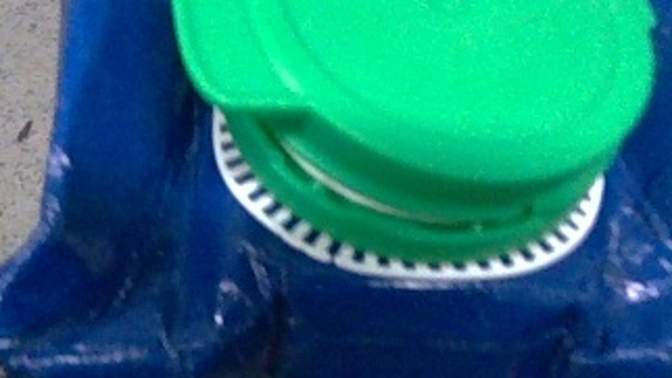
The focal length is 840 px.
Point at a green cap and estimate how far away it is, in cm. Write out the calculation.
Location: (422, 53)
Edges: (184, 61), (654, 61)
Size in pixels = 654 - 184 = 470 px
Real size ≈ 3.2 cm
Depth = focal length · real size / size in pixels = 840 · 3.2 / 470 = 5.7 cm
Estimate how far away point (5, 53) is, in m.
0.331
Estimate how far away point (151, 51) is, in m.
0.061
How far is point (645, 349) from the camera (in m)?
0.060
